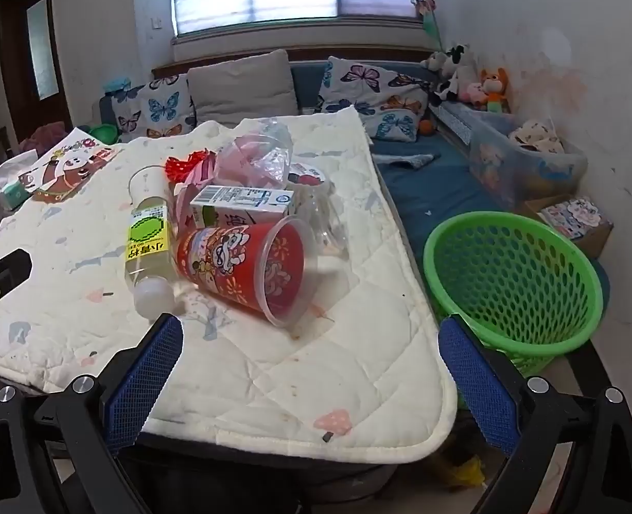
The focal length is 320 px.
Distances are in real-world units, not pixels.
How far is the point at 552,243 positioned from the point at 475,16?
61.64 inches

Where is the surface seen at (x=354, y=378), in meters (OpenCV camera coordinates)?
(0.030, 0.093, 0.229)

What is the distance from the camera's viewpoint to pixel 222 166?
349mm

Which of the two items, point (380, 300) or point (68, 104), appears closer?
point (380, 300)

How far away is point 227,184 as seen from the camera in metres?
0.361

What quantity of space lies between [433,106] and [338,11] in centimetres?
123.6

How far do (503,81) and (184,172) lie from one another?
4.699ft

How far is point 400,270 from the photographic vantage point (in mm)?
315

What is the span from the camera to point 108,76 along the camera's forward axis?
1.591 metres

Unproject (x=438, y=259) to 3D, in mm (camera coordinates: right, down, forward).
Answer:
(171, 5, 419)

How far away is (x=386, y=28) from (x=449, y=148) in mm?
1313

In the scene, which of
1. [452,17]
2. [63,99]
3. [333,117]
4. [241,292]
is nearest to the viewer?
[241,292]

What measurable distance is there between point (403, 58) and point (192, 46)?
64.52 inches

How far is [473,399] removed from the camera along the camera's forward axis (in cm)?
8.2

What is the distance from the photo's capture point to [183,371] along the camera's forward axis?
0.760 feet

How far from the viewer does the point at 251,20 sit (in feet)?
6.413

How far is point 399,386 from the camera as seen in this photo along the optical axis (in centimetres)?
22.1

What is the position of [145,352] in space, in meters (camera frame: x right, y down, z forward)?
(-0.051, 0.030, 0.083)

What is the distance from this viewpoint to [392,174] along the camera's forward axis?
3.730 ft

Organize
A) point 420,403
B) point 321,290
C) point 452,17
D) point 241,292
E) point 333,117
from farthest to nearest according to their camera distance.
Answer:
point 452,17, point 333,117, point 321,290, point 241,292, point 420,403

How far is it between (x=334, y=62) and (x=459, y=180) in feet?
3.178

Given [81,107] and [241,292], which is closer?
[241,292]

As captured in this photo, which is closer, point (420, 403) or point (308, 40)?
point (420, 403)
